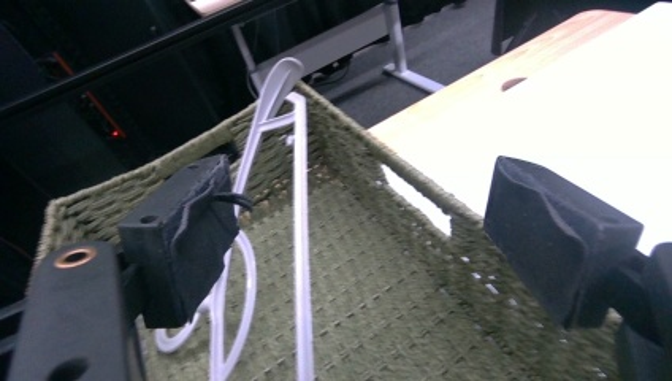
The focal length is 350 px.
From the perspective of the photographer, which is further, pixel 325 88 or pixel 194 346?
pixel 325 88

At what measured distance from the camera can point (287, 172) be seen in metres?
0.40

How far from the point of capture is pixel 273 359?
0.27 meters

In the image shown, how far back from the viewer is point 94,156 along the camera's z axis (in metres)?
1.21

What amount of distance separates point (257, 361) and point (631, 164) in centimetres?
37.7

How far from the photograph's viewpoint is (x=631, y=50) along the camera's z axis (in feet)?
1.46

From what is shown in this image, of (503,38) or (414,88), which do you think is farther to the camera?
(414,88)

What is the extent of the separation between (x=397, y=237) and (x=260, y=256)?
5.43 inches

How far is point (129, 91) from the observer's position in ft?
4.88

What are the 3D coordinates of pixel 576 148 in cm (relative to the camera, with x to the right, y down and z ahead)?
(24.6, -4.3, 35.1)

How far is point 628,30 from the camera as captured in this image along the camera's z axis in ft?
1.57

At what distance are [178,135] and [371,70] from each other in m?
1.14

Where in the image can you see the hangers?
[297, 238]

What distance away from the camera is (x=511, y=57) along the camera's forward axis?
1.747 ft

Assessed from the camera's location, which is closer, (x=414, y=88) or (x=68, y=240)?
(x=68, y=240)

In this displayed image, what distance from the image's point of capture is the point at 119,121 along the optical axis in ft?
5.24

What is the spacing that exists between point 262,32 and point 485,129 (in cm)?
141.1

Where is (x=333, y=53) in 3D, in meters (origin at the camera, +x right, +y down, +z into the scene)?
(-0.014, -0.700, 1.749)
